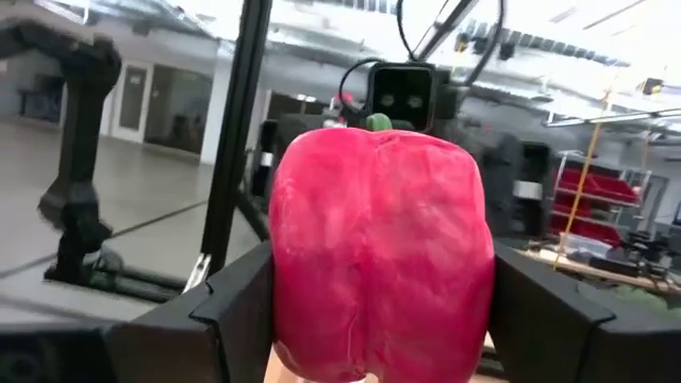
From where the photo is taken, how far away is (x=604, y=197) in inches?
136.40

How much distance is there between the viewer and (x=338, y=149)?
99 millimetres

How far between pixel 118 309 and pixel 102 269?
148.5 cm

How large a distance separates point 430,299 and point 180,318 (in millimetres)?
59

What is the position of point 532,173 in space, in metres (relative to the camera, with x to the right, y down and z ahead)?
(0.110, -0.010, 0.196)

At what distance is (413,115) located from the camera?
0.766 feet

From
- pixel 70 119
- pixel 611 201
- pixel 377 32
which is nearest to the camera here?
pixel 70 119

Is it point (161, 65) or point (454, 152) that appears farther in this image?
point (161, 65)

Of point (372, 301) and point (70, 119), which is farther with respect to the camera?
point (70, 119)

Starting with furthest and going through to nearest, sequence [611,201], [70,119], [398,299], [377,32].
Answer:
[377,32]
[611,201]
[70,119]
[398,299]

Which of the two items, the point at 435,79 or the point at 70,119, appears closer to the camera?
the point at 435,79

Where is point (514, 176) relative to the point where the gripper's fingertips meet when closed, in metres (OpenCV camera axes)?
(0.082, -0.027, 0.073)

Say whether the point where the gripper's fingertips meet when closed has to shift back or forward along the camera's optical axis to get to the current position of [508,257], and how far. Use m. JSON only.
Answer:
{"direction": "back", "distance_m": 0.020}

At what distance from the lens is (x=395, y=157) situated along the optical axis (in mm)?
98

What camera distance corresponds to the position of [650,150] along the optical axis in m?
3.919

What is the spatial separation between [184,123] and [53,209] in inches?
178.22

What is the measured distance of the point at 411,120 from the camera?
234 mm

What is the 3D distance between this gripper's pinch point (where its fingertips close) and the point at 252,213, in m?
0.497

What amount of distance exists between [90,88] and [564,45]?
426.5cm

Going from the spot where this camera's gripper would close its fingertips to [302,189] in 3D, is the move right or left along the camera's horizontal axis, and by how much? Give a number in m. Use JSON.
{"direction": "left", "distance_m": 0.021}

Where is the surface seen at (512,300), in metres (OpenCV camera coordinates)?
(0.043, 0.027, 0.085)

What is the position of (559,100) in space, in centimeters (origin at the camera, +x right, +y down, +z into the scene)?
(252.3, -105.3, 394.3)

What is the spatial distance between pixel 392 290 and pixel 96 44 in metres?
0.611

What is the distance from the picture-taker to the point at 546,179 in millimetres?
192

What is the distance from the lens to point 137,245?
8.412 ft

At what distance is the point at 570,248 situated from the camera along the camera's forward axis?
215.1 cm

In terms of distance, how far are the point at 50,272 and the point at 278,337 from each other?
0.687m
